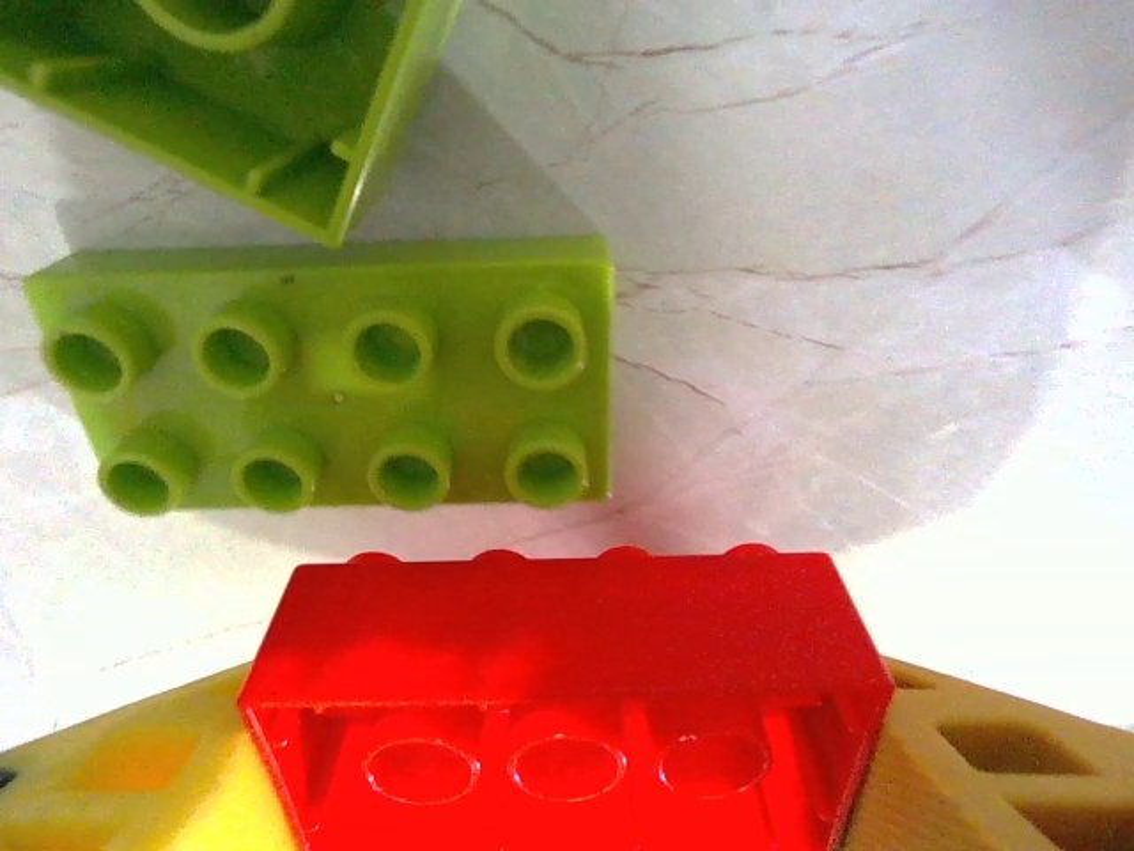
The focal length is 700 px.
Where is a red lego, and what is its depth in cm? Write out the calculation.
Location: (624, 699)
Edge pixels: (240, 698), (888, 698)
Size in the image = 888 - 240 = 648 px
Physical size: about 6.4 cm
Distance = focal length * physical size / size in the image = 700 * 6.4 / 648 = 6.9 cm
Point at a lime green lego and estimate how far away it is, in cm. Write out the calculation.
Location: (399, 373)
Edge pixels: (67, 386), (609, 371)
Size in the image = sqrt((609 - 67)^2 + (386 - 371)^2) = 542 px
Physical size: about 5.9 cm
Distance = focal length * physical size / size in the image = 700 * 5.9 / 542 = 7.6 cm
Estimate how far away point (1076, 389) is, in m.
0.09
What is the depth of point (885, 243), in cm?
8.1
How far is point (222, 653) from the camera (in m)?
0.12
